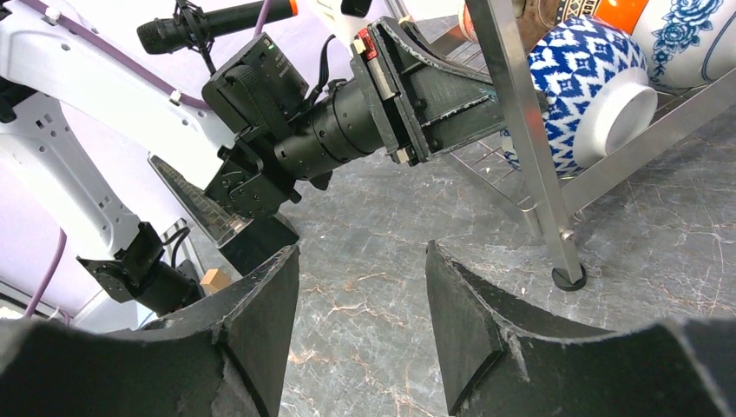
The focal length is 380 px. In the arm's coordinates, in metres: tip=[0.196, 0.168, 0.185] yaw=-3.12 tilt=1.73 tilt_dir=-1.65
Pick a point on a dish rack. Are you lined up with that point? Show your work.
Dish rack: at (540, 200)
Where the gripper would land if lowered vertically: (497, 411)
Gap right in the image ≈ 0.077 m
Gap up in the image ≈ 0.069 m
Image right, in the arm's axes = (cos(yaw), sin(yaw)) = (cos(-3.12), sin(-3.12)) = (-1.000, -0.022)
Image up, in the arm's axes = (-sin(yaw), cos(yaw)) = (0.022, -1.000)
Move = gap right * image right + gap up * image up = 0.077 * (-1.000, -0.022) + 0.069 * (0.022, -1.000) = (-0.075, -0.071) m
Goal = tip + move = (0.196, 0.168) + (-0.075, -0.071) = (0.121, 0.097) m
Distance to move = sqrt((-0.075)^2 + (-0.071)^2) = 0.103 m
Lined up (within 0.02 m)? 0.103 >= 0.02, so no
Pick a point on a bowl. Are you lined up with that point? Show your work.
Bowl: at (586, 58)
Where the gripper would land if lowered vertically: (497, 411)
Gap right in the image ≈ 0.135 m
Gap up in the image ≈ 0.129 m
Image right, in the arm's axes = (cos(yaw), sin(yaw)) = (cos(-3.12), sin(-3.12)) = (-1.000, -0.022)
Image up, in the arm's axes = (-sin(yaw), cos(yaw)) = (0.022, -1.000)
Move = gap right * image right + gap up * image up = 0.135 * (-1.000, -0.022) + 0.129 * (0.022, -1.000) = (-0.132, -0.132) m
Goal = tip + move = (0.196, 0.168) + (-0.132, -0.132) = (0.064, 0.036) m
Distance to move = sqrt((-0.132)^2 + (-0.132)^2) = 0.187 m
Lined up (within 0.02 m)? 0.187 >= 0.02, so no
